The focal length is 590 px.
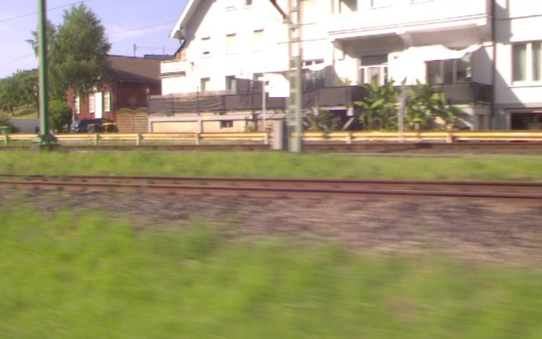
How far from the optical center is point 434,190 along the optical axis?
8.51m

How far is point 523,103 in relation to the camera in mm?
26964

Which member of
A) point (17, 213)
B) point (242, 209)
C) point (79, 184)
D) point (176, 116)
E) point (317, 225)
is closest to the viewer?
point (317, 225)

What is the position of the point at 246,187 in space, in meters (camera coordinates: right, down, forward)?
(-0.41, 0.29, 10.36)

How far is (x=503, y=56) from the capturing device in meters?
27.5

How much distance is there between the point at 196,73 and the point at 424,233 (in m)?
36.2

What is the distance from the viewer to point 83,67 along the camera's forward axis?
5177cm

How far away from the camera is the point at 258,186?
1015cm

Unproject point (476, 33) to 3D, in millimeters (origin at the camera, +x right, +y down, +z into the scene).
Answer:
(10228, -6538, 28197)

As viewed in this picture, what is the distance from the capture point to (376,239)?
6.05 metres

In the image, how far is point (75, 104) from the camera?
176 ft

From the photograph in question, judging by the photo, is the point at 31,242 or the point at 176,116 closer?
the point at 31,242

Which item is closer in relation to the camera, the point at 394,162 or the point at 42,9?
the point at 394,162

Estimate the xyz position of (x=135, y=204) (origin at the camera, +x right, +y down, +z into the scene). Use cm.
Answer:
(-191, 47, 862)

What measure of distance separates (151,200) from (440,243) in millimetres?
4640

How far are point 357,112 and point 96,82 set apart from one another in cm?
3144

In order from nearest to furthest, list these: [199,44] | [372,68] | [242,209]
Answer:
[242,209] < [372,68] < [199,44]

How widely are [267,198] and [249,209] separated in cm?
47

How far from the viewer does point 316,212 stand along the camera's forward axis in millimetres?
7055

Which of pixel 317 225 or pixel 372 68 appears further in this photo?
pixel 372 68

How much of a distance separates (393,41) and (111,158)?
749 inches

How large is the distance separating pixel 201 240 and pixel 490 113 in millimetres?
24295

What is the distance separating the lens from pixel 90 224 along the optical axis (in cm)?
794
